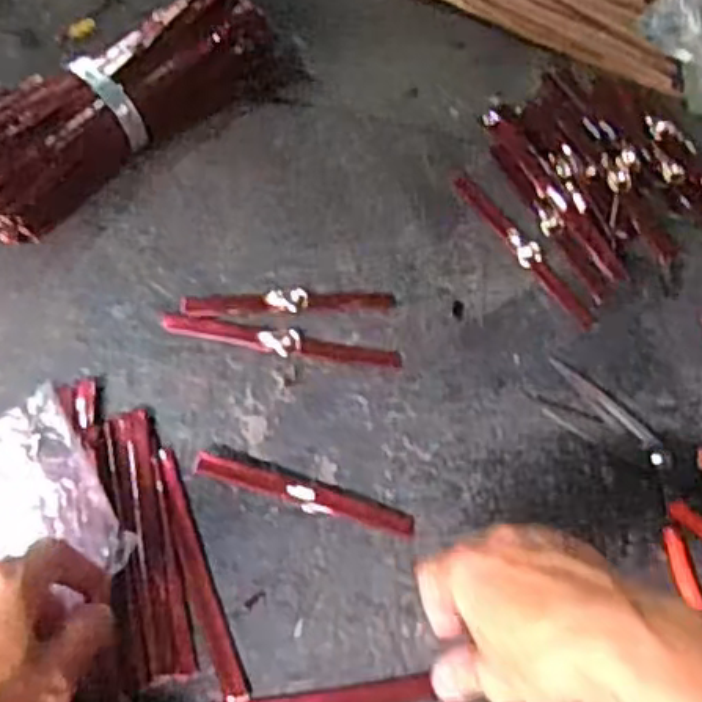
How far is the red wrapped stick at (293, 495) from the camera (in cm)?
57.0
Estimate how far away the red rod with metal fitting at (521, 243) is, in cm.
65.7
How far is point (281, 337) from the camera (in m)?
0.61
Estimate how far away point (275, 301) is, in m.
0.62
